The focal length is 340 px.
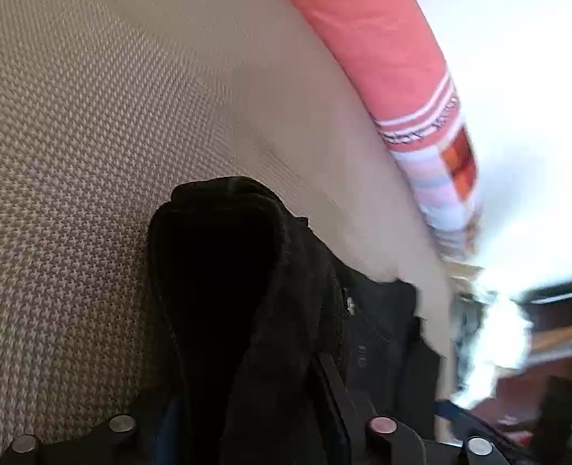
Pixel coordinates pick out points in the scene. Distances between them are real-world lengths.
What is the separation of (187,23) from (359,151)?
258 mm

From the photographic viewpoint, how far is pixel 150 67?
147mm

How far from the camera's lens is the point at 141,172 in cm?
13.4

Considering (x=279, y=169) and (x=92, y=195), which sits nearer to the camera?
(x=92, y=195)

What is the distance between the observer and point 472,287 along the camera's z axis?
1.147m

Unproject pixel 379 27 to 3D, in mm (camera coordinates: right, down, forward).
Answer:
(122, -258, 353)

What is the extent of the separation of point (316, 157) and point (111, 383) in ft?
0.763

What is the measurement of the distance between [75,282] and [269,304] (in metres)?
0.069

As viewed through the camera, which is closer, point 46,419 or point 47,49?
point 46,419

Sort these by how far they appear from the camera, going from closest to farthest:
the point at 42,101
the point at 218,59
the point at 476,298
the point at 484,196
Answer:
the point at 42,101
the point at 218,59
the point at 484,196
the point at 476,298

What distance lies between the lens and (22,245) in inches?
3.38

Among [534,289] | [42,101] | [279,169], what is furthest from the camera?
[534,289]

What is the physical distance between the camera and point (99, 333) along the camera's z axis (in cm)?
10.4

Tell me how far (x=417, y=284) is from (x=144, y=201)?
0.490 metres

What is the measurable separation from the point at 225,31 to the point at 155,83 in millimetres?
97

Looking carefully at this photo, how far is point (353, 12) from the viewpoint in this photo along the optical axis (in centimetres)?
33.7

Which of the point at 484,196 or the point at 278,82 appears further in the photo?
the point at 484,196

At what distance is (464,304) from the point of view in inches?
41.75

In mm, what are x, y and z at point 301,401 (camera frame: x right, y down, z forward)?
(6, 53, 96)

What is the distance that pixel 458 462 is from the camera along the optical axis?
0.063 metres

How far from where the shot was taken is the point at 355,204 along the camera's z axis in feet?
1.096

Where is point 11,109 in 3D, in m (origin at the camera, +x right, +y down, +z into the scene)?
(-0.097, -0.049, 0.086)

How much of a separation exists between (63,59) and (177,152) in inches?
2.86
